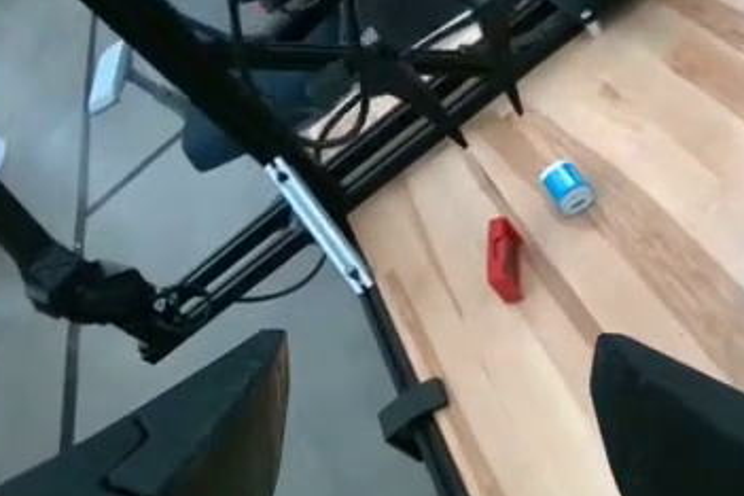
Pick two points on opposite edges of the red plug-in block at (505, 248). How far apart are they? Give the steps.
True size ≈ 6.6 cm
Edge pixels: (505, 219), (505, 299)
Size in pixels = 299 - 219 = 80 px
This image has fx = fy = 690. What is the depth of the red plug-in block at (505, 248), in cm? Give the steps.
Distance from the camera = focal length * true size / size in pixels = 690 * 6.6 / 80 = 56.9 cm
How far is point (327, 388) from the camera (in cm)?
178.3
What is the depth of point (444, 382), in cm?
54.7
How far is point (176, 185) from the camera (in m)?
2.890
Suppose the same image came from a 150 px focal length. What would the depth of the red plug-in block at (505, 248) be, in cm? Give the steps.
Distance from the camera = focal length * true size / size in pixels = 150 * 6.6 / 80 = 12.4 cm
